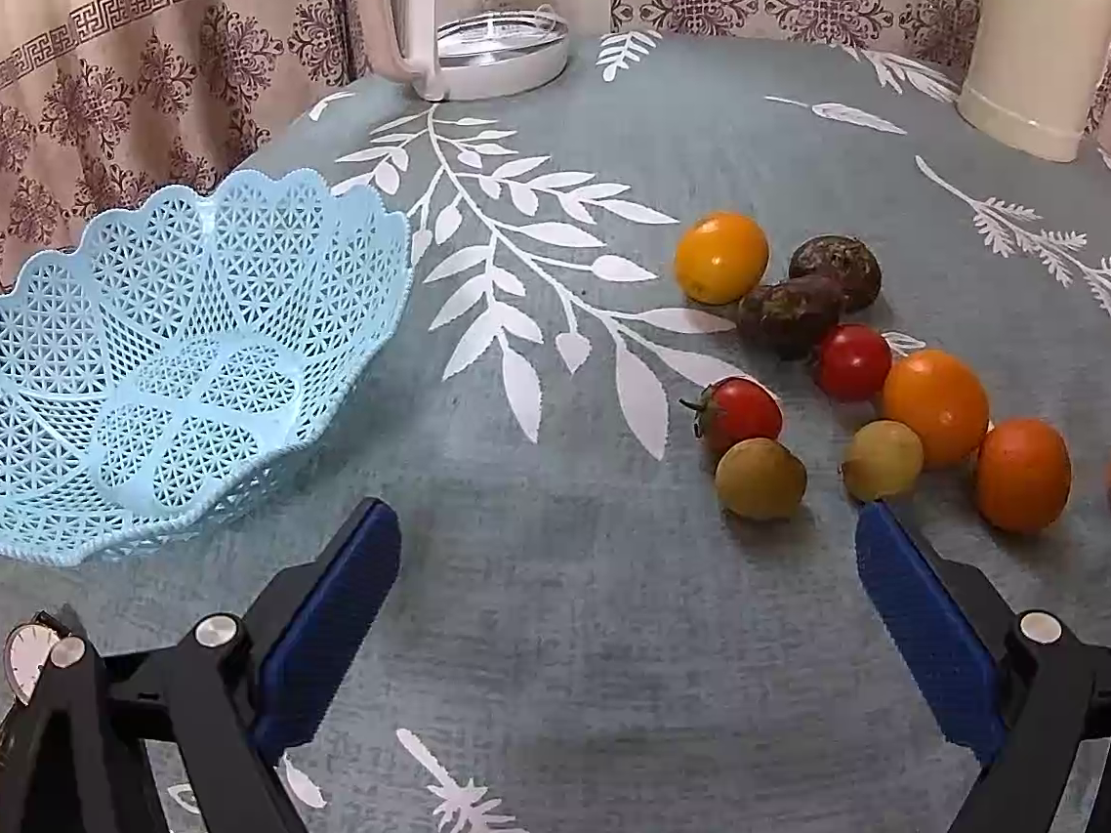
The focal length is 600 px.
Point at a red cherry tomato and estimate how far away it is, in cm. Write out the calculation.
Pixel: (854, 354)
Edge pixels: (854, 324), (854, 399)
Apparent span = 399 − 324 = 75 px
Actual span ≈ 2.8 cm
Distance from the camera = focal length × actual span / apparent span = 600 × 2.8 / 75 = 22.4 cm
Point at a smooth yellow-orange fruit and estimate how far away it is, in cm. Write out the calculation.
Pixel: (724, 253)
Edge pixels: (682, 289), (759, 227)
Apparent span = √((759 − 682)² + (289 − 227)²) = 99 px
Actual span ≈ 4.3 cm
Distance from the camera = focal length × actual span / apparent span = 600 × 4.3 / 99 = 26.1 cm
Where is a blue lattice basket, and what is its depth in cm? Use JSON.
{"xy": [154, 372], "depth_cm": 21.0}
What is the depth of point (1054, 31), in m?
0.346
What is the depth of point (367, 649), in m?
0.142
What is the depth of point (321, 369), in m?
0.218
